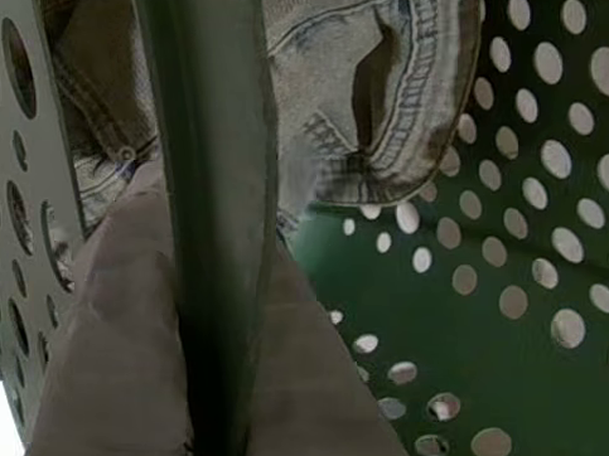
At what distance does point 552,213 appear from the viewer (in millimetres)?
282

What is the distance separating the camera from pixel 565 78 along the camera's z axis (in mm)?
270

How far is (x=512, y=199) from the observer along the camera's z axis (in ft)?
0.966

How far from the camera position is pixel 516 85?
0.286 m

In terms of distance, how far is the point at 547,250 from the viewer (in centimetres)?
28.6

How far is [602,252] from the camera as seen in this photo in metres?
0.269

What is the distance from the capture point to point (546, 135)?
0.278m

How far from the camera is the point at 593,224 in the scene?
27.0 cm
